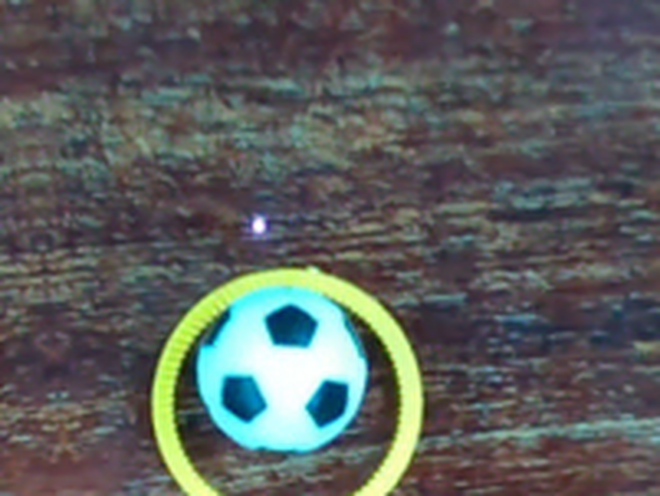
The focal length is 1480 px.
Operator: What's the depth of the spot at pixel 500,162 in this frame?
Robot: 0.327 m.
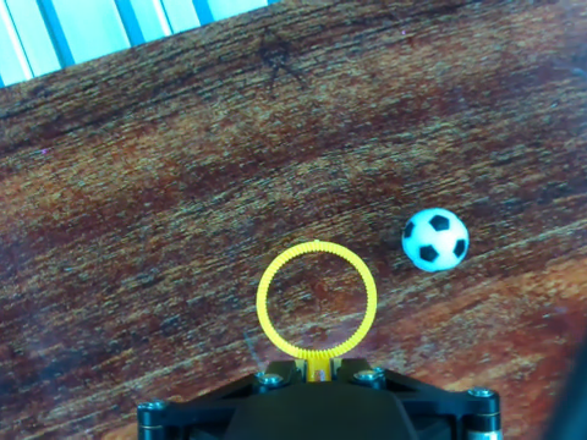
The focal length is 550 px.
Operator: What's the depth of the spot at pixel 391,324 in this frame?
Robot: 0.324 m.
